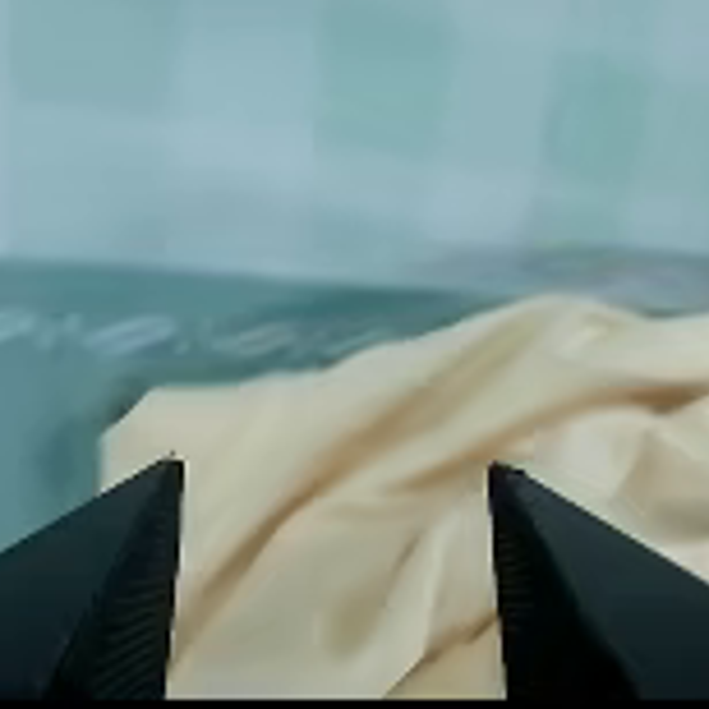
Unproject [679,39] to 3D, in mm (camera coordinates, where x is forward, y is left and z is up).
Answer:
(340, -100, 98)

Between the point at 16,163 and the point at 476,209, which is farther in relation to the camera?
the point at 476,209

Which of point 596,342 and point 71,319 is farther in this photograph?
point 596,342

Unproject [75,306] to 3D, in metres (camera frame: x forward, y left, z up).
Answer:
(0.265, 0.067, 0.012)

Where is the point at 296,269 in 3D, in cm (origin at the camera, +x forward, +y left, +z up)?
(29.4, 1.5, 2.3)

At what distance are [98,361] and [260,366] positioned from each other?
0.147 ft

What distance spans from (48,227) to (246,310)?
0.188ft

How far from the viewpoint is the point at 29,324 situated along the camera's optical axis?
0.261 meters

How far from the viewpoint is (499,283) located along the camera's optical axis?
1.085 feet

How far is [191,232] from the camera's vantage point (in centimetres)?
27.5

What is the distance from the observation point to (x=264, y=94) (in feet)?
0.903

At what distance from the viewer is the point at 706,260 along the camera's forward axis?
1.228 feet

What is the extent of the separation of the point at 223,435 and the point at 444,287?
8.1 centimetres

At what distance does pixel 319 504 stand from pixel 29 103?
0.414 ft

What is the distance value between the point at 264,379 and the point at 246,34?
89mm

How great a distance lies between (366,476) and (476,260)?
72mm

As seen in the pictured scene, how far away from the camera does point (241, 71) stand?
270 millimetres

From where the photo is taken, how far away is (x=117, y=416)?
280 mm

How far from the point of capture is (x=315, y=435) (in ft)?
0.956

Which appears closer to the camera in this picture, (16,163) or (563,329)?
(16,163)

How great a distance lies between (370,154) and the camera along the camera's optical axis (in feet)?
0.969
